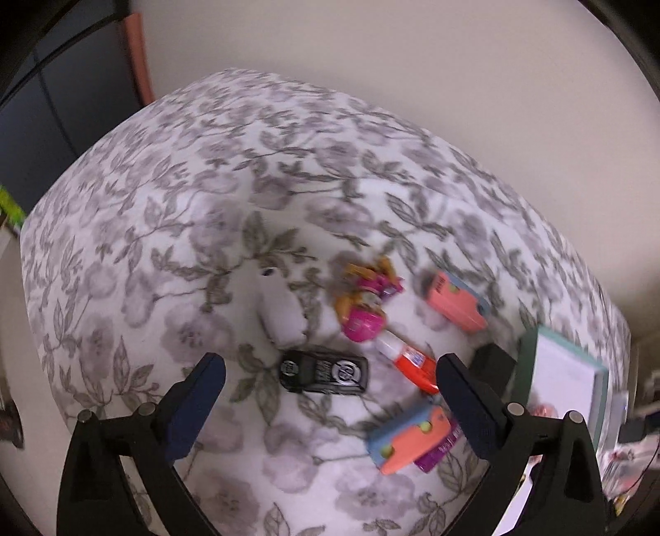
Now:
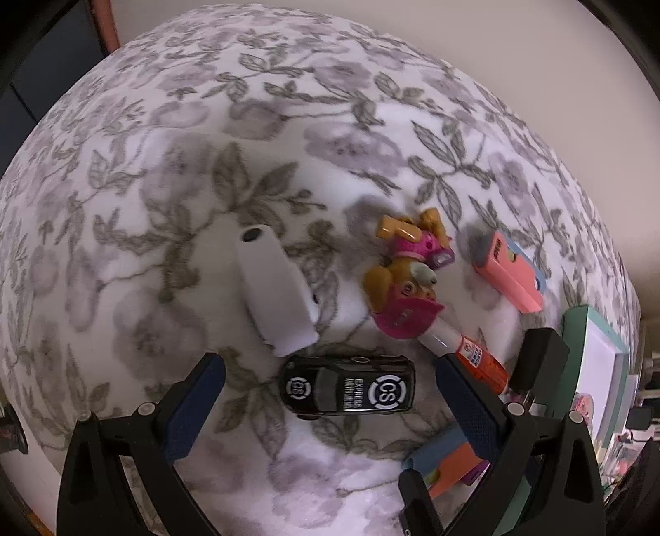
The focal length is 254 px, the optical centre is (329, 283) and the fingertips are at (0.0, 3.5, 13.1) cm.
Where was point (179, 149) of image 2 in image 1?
[219, 212]
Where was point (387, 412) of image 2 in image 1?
[348, 390]
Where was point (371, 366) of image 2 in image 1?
[337, 356]
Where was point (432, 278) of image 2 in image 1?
[377, 302]
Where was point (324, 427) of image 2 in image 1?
[306, 403]
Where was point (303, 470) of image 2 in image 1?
[288, 435]
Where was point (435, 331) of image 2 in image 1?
[385, 340]
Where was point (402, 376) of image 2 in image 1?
[357, 363]
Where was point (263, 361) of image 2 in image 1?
[268, 353]
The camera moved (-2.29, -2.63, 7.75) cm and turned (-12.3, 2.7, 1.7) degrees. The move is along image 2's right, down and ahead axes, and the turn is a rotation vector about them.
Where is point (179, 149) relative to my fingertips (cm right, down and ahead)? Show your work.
Match in image 1: (219, 212)
Lens distortion: too large to triangulate
Depth ≈ 14.5 cm
Right of the camera ≈ -11.1 cm
Down from the camera ≈ -9.9 cm
Offset = (right, down, depth) - fingertips = (-11.1, -9.9, 14.5) - (0.0, 3.5, 13.1) = (-11.1, -13.4, 1.4) cm
Is that point where the fingertips would close? no
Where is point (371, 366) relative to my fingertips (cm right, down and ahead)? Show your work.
Match in image 1: (337, 356)
Lens distortion: small
Without the rotation = (337, 356) rotated by (12.3, -2.7, -1.7) degrees = (326, 299)
Parallax in y = 299 - 366 = -67 px
Pixels from centre = 299 - 283 = 16 px
Depth = (focal length × move down - pixels from centre × move ahead) / parallax = (254 × (-2.63) - 16 × 7.75) / (-67) = (-668.02 - 124) / (-67) = -792.02 / (-67) = 11.8 cm
Right of the camera ≈ 2.1 cm
Down from the camera ≈ 4.0 cm
Offset = (right, down, depth) - fingertips = (2.1, 4.0, 11.8) - (0.0, 3.5, 13.1) = (2.1, 0.5, -1.3) cm
Is that point where the fingertips would close? maybe
